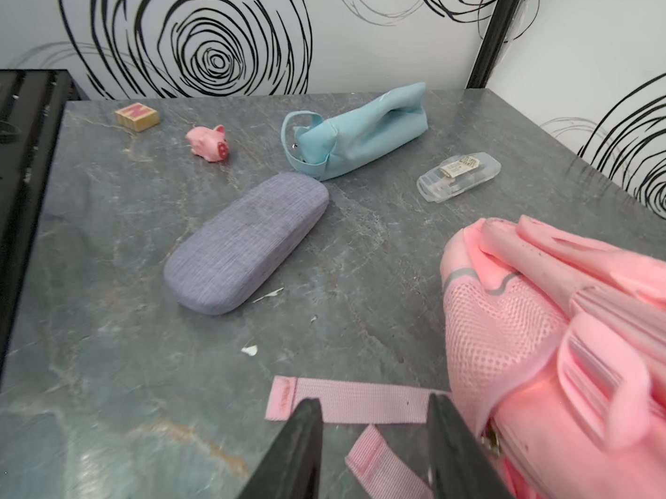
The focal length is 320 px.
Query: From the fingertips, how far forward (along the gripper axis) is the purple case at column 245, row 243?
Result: Roughly 15.2 centimetres ahead of the tips.
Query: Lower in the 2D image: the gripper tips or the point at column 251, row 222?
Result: The gripper tips are lower in the 2D image.
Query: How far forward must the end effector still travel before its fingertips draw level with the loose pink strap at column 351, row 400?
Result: Roughly 8.3 centimetres ahead of the tips.
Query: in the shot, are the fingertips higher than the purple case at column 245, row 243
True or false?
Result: False.
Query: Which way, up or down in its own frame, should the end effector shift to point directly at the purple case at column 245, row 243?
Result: To aim directly at the purple case at column 245, row 243, the end effector must shift, in its own frame, down.
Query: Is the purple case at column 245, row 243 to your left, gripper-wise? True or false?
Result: True
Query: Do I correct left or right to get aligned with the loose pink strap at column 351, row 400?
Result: The answer is left.
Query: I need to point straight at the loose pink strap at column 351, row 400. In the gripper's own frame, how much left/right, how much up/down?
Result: It's 1.3 centimetres to the left and 10.8 centimetres down.
